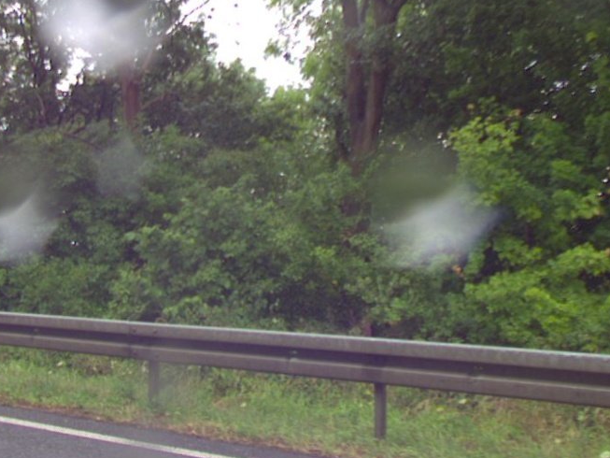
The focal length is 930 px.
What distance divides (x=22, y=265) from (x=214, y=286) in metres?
3.82

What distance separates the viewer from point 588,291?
9.22m

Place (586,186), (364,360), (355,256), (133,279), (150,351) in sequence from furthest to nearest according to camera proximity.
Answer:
(133,279) → (355,256) → (586,186) → (150,351) → (364,360)

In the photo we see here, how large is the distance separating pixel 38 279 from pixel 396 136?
5552 mm

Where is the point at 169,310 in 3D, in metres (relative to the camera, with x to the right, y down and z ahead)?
(-1.52, 0.90, 10.46)

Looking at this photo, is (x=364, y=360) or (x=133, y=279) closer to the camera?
(x=364, y=360)

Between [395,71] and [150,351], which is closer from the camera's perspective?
[150,351]

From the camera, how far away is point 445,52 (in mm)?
12879

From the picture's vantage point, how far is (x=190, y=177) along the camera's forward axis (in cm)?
1241

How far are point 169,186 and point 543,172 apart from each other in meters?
4.78

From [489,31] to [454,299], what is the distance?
11.3 feet

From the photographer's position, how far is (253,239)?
11003 millimetres

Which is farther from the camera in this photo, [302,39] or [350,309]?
[302,39]

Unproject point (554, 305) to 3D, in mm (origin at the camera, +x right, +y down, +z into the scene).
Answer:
(2116, 654, 9001)

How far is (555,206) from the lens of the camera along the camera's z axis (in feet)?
31.9

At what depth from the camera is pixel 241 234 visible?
11.0 meters

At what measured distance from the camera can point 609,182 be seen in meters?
9.67

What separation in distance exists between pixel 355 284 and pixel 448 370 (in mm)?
3420

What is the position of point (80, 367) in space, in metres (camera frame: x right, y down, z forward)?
(-2.48, 1.52, 10.21)

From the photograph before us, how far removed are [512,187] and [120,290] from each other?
14.9 feet

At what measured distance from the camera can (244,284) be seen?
10.6 meters

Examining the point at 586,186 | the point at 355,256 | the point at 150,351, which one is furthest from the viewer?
the point at 355,256

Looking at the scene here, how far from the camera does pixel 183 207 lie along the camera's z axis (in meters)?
11.5
